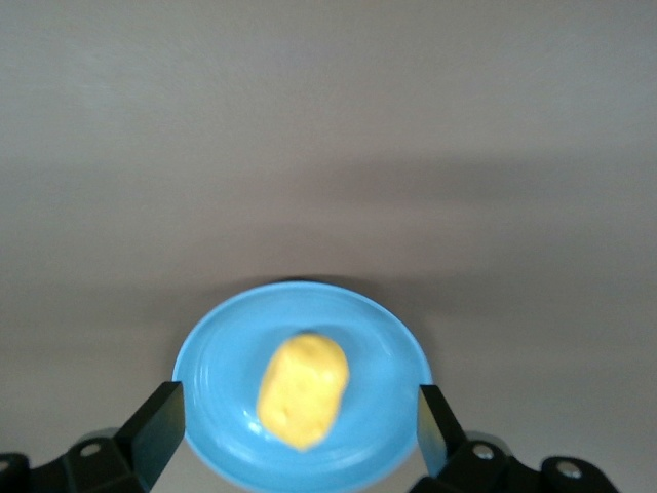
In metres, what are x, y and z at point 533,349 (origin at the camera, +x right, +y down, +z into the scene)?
(0.157, 0.079, 0.306)

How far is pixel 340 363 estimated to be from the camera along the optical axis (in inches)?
10.58

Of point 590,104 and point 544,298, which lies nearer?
point 590,104

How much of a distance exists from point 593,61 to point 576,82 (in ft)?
0.050

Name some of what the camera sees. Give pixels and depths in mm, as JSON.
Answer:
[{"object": "potato", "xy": [303, 390], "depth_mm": 264}]

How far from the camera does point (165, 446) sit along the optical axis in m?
0.133

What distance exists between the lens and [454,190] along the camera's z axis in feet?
0.881

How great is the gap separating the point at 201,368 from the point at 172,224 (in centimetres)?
11.0

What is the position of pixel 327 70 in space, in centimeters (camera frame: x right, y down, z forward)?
(-0.2, -11.0, 24.5)

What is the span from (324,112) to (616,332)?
0.275 metres

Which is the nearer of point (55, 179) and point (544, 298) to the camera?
point (55, 179)

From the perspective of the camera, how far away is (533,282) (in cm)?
29.0

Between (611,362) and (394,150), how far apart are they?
9.52 inches

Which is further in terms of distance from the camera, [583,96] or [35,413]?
[35,413]

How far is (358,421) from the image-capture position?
12.56 inches

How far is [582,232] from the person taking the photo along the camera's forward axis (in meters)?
0.279

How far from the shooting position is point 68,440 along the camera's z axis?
32.6 centimetres

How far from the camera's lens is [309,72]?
0.804ft
